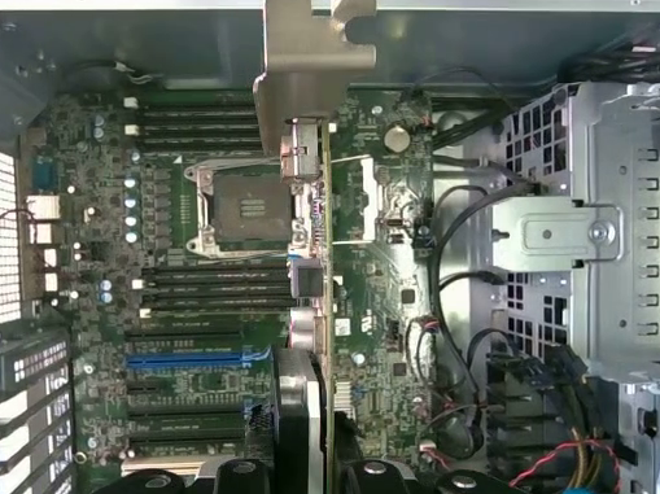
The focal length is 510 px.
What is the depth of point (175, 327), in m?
0.395
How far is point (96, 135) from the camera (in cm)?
38.1
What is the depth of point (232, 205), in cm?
39.3
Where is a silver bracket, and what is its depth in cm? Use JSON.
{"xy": [543, 234], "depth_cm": 32.5}
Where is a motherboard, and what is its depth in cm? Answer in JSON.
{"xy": [186, 247], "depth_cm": 39.3}
